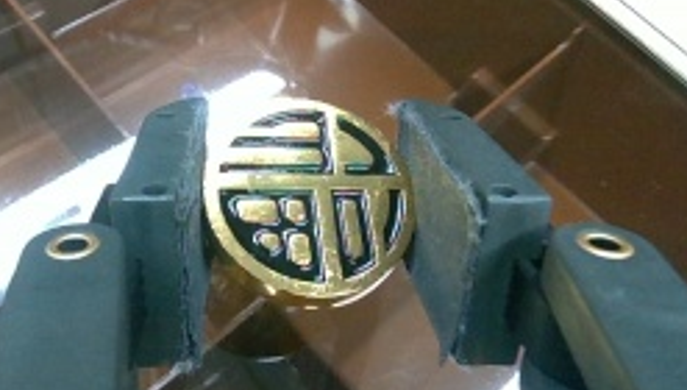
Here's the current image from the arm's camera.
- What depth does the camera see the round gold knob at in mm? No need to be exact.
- Approximately 104 millimetres.
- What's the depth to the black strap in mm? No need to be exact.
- Not found.
